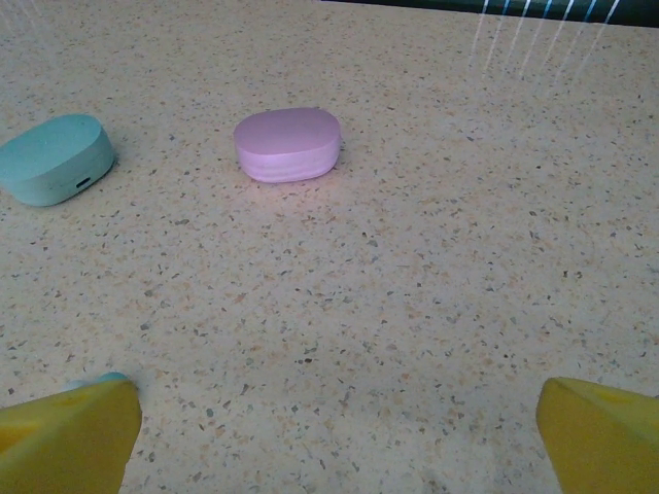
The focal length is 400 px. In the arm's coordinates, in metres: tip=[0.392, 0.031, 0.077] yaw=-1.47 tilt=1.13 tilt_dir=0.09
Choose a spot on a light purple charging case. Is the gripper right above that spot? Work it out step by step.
Light purple charging case: at (289, 144)
Spot straight below the gripper: (333, 460)
Offset right in the picture ≈ -0.023 m
Offset up in the picture ≈ 0.145 m
Picture right, in the arm's axes = (cos(yaw), sin(yaw)) = (cos(-1.47), sin(-1.47)) = (0.101, -0.995)
Picture up, in the arm's axes = (-sin(yaw), cos(yaw)) = (0.995, 0.101)
Move = offset right * picture right + offset up * picture up = -0.023 * (0.101, -0.995) + 0.145 * (0.995, 0.101) = (0.142, 0.038) m
New position = tip + move = (0.392, 0.031) + (0.142, 0.038) = (0.534, 0.069) m
Distance to move = sqrt(0.142^2 + 0.038^2) = 0.147 m
Lined up (within 0.02 m)? 0.147 >= 0.02, so no
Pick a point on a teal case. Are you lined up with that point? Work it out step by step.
Teal case: at (48, 164)
Spot straight below the gripper: (333, 460)
Offset right in the picture ≈ -0.145 m
Offset up in the picture ≈ 0.132 m
Picture right, in the arm's axes = (cos(yaw), sin(yaw)) = (cos(-1.47), sin(-1.47)) = (0.101, -0.995)
Picture up, in the arm's axes = (-sin(yaw), cos(yaw)) = (0.995, 0.101)
Move = offset right * picture right + offset up * picture up = -0.145 * (0.101, -0.995) + 0.132 * (0.995, 0.101) = (0.117, 0.158) m
New position = tip + move = (0.392, 0.031) + (0.117, 0.158) = (0.509, 0.189) m
Distance to move = sqrt(0.117^2 + 0.158^2) = 0.197 m
Lined up (within 0.02 m)? 0.197 >= 0.02, so no
